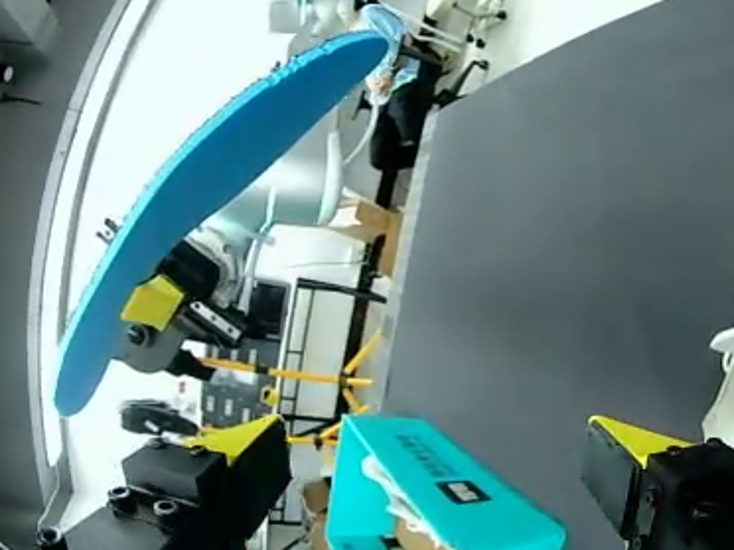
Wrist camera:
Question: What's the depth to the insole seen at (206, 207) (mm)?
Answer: ~176 millimeters

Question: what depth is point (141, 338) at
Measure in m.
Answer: ~0.296 meters

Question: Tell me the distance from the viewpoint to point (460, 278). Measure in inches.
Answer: ~28.3 inches

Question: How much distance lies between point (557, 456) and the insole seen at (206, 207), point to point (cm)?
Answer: ~45.9 centimeters

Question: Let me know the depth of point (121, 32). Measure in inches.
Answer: ~91.8 inches

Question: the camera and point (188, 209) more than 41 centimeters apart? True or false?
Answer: False

